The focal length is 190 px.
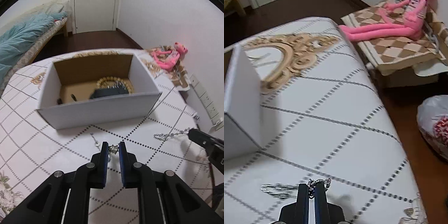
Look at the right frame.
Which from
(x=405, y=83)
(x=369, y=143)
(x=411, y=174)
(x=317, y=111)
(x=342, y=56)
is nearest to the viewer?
(x=411, y=174)

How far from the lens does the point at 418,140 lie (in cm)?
64.1

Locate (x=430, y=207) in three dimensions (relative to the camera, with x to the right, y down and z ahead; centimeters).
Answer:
(32.1, 29.2, 49.4)

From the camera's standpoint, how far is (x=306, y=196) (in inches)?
3.90

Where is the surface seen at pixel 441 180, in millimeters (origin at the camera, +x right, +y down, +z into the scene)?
(372, 217, 538)

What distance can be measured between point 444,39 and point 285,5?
1742 millimetres

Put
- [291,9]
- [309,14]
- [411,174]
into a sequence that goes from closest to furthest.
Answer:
[411,174]
[309,14]
[291,9]

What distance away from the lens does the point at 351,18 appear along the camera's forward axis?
0.825 meters

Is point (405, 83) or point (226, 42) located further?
point (226, 42)

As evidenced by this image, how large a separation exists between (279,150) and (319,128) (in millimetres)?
48

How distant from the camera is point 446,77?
0.767 meters

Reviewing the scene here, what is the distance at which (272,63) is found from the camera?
0.281 metres

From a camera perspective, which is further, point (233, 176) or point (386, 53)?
point (386, 53)

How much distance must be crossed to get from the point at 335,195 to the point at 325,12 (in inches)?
62.48

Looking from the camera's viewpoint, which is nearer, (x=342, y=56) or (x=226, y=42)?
(x=342, y=56)

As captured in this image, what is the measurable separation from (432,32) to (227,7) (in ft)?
7.382

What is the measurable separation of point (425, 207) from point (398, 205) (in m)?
0.489

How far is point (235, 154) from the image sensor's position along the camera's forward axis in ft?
0.589

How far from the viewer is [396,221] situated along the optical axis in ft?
0.420

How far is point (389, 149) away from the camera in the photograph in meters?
0.169

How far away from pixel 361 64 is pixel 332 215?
0.222 m

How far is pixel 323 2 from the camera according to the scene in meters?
1.608

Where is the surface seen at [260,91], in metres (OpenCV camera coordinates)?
(-0.102, -0.031, 0.242)
